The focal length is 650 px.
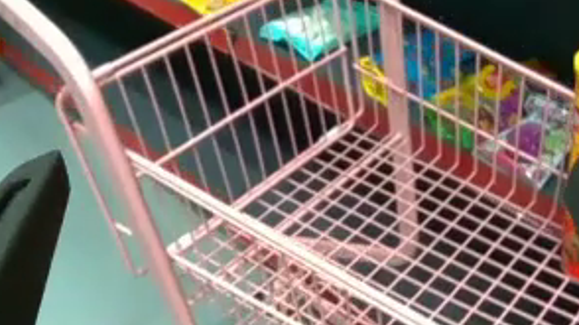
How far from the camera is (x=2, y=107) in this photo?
171.1cm

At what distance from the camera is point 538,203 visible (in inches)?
31.86

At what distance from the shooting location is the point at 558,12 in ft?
3.224

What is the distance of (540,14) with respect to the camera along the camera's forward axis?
1004 millimetres

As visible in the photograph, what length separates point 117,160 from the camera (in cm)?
48.2

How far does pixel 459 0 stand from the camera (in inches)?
42.90

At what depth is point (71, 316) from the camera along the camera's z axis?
1231 mm

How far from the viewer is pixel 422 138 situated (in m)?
0.890
